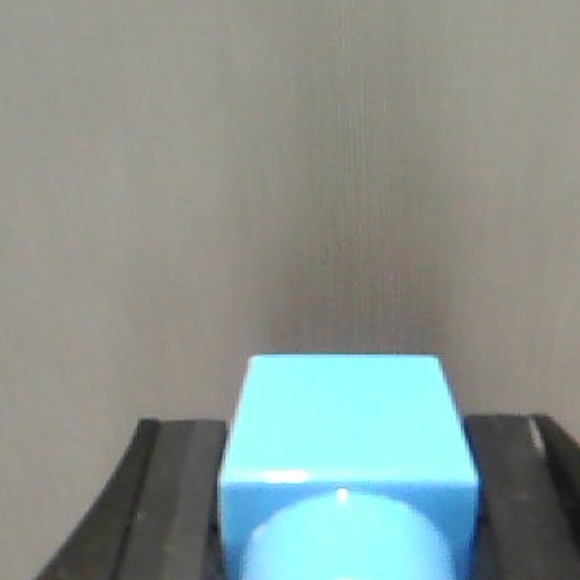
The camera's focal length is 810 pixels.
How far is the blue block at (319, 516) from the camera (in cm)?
8.6
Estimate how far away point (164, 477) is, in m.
0.096
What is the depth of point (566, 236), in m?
0.284
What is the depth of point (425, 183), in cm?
29.0
